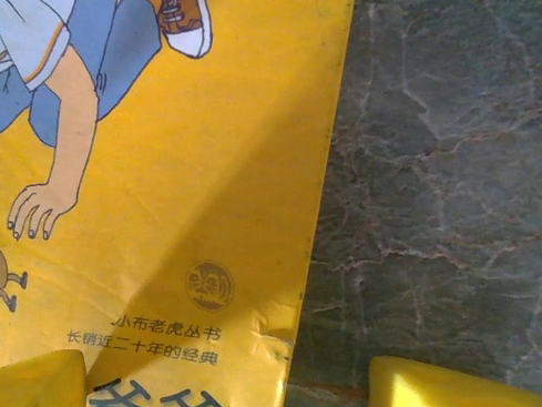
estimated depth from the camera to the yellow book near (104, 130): 89 millimeters
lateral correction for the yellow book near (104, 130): left 25 millimeters
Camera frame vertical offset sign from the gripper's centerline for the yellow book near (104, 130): up
